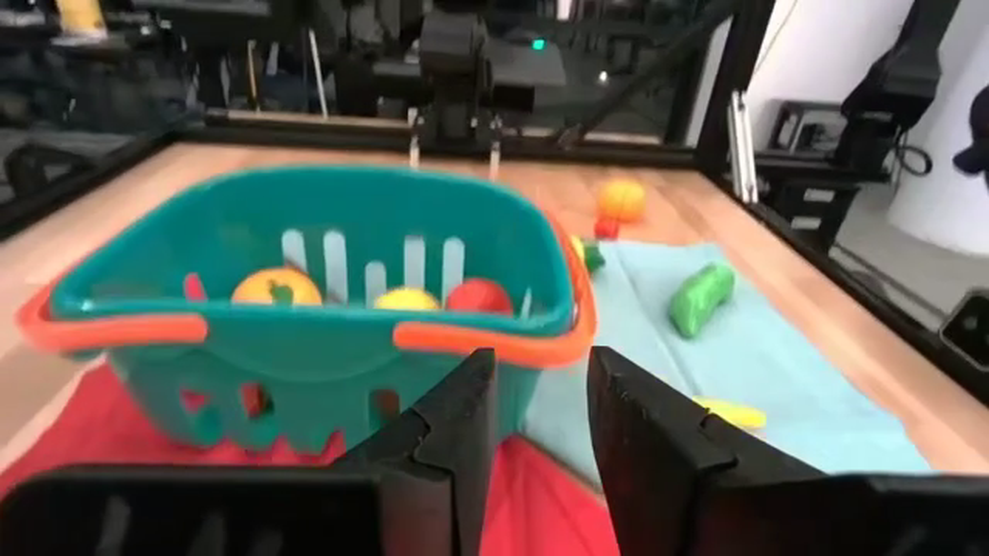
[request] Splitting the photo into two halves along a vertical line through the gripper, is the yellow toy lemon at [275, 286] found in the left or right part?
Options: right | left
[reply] left
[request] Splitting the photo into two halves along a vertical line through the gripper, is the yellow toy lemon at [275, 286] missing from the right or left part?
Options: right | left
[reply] right
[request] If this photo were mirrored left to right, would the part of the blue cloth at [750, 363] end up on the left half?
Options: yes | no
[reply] yes
